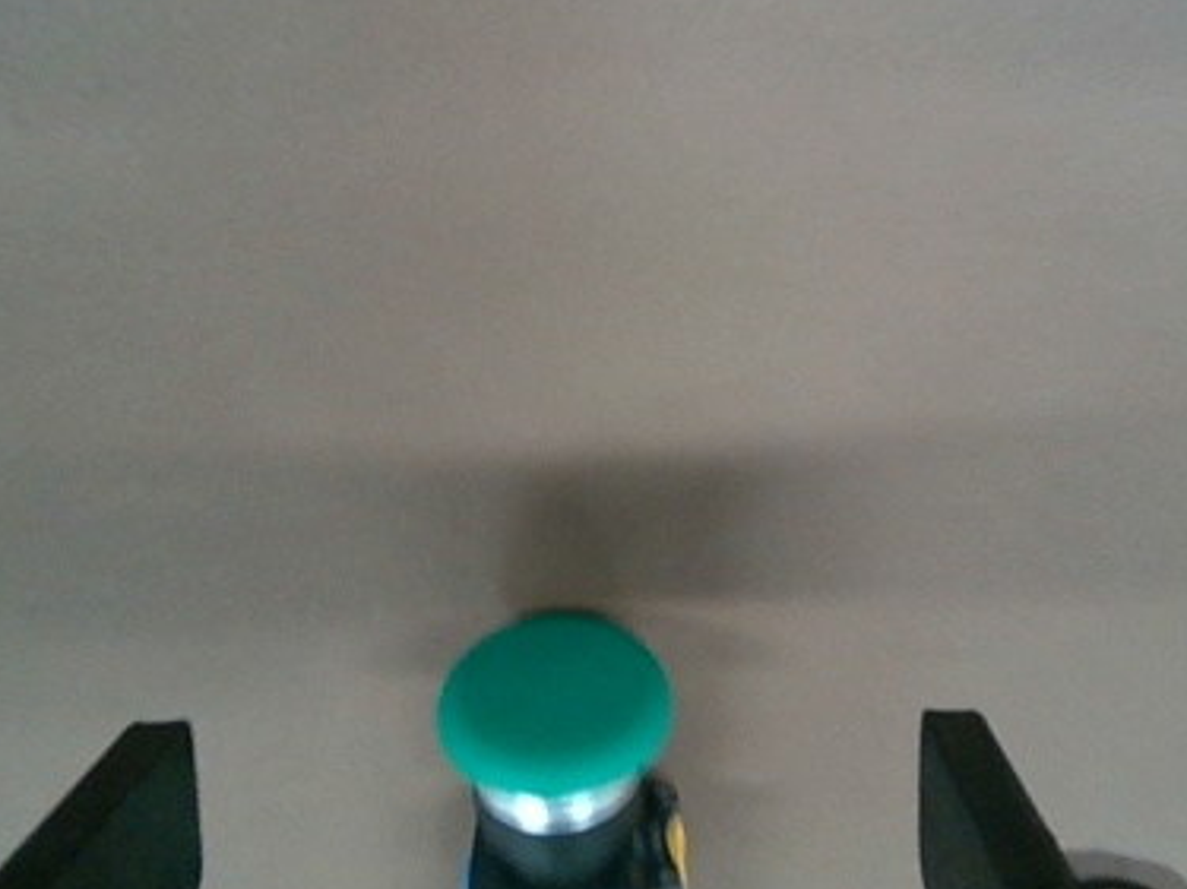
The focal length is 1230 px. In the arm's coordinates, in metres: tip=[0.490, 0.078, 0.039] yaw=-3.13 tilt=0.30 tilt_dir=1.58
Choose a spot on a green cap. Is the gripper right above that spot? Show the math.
Green cap: pixel (558, 707)
Where the gripper would land: (582, 524)
Gap right in the picture ~ -0.003 m
Gap up in the picture ~ -0.022 m
Picture right, in the arm's axes = (cos(yaw), sin(yaw)) = (cos(-3.13), sin(-3.13)) = (-1.000, -0.012)
Picture up, in the arm's axes = (-sin(yaw), cos(yaw)) = (0.012, -1.000)
Move = gap right * picture right + gap up * picture up = -0.003 * (-1.000, -0.012) + (-0.022) * (0.012, -1.000) = (0.003, 0.022) m
New position = tip + move = (0.490, 0.078) + (0.003, 0.022) = (0.493, 0.100) m
Distance to move = sqrt(0.003**2 + 0.022**2) = 0.022 m
Lined up (within 0.02 m)? 0.022 >= 0.02, so no
